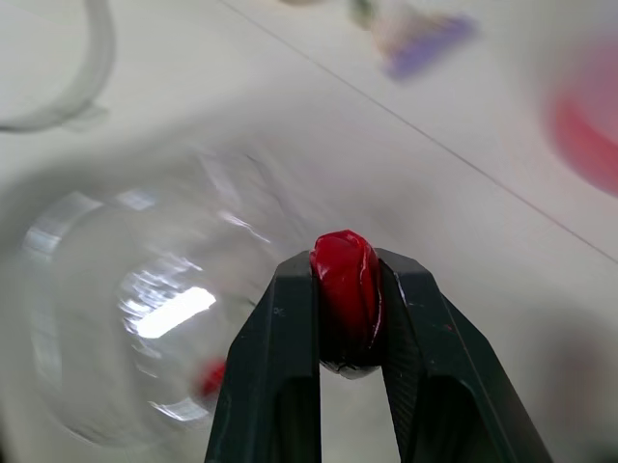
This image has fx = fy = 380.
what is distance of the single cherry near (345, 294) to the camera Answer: 7.5cm
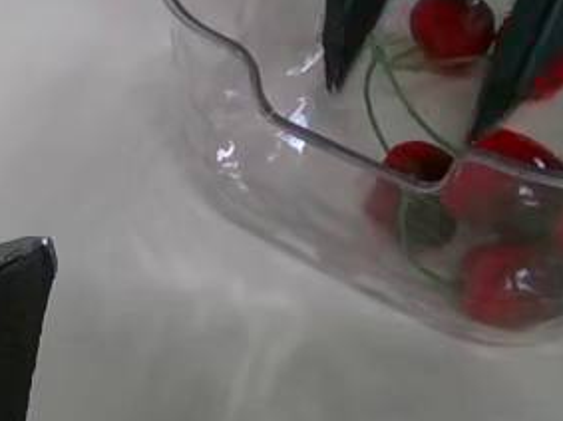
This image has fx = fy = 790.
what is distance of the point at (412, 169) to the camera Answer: 24.5cm
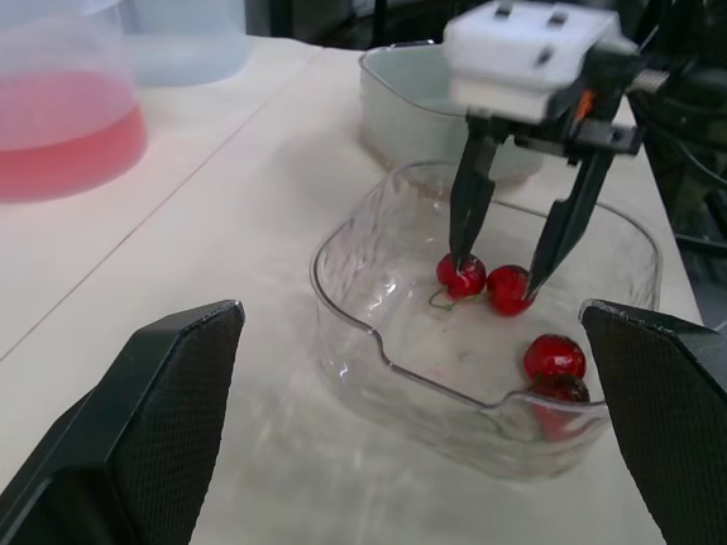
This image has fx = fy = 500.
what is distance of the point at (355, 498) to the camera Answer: 22.1cm
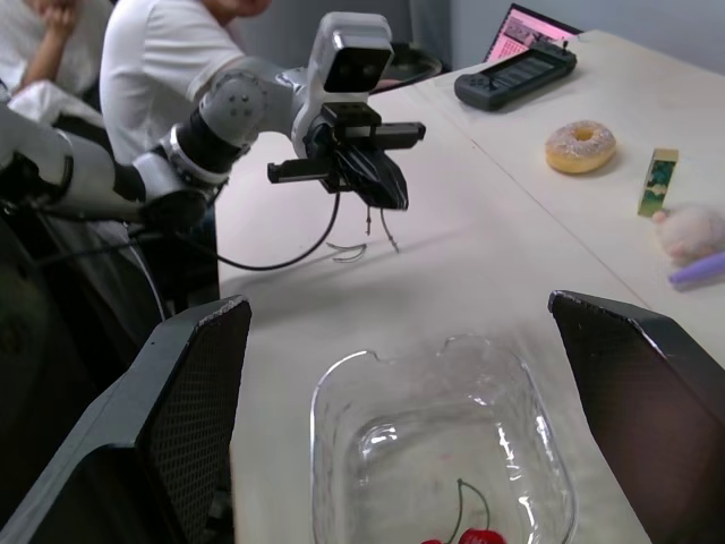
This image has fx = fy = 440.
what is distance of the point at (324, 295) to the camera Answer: 48.2cm
